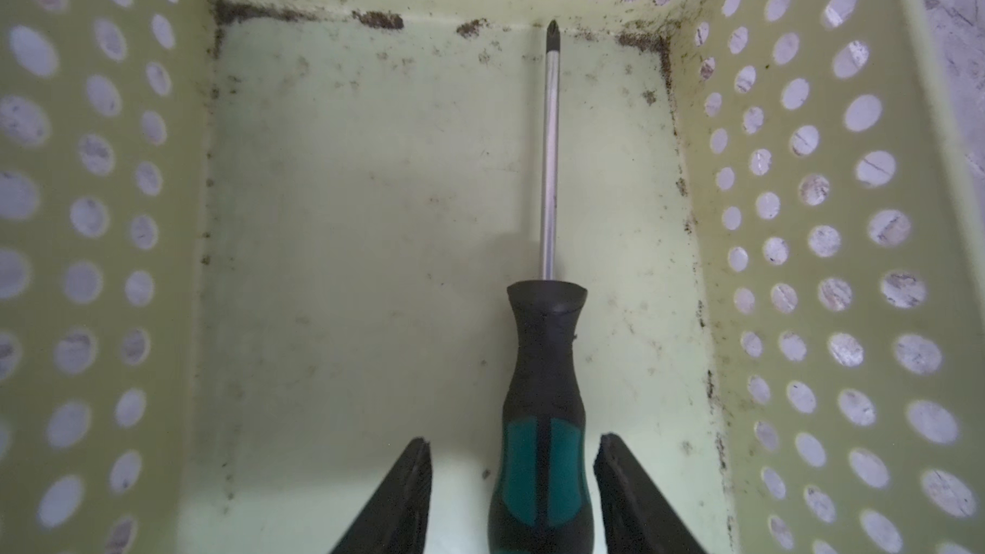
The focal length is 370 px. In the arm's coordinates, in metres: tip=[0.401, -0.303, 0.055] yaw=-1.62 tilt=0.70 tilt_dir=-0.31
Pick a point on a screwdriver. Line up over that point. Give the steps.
Screwdriver: pixel (540, 512)
Spot straight below the gripper: (510, 438)
Error right in the picture ≈ 0.007 m
Error up in the picture ≈ -0.015 m
Picture right, in the arm's axes = (cos(yaw), sin(yaw)) = (cos(-1.62), sin(-1.62)) = (-0.049, -0.999)
Picture up, in the arm's axes = (-sin(yaw), cos(yaw)) = (0.999, -0.049)
Move = error right × picture right + error up × picture up = 0.007 × (-0.049, -0.999) + (-0.015) × (0.999, -0.049) = (-0.015, -0.006) m
Target = tip + move = (0.401, -0.303) + (-0.015, -0.006) = (0.386, -0.309) m
Distance to move = √((-0.015)² + (-0.006)²) = 0.016 m
Lined up to begin with (within 0.02 m)? 0.016 < 0.02, so yes
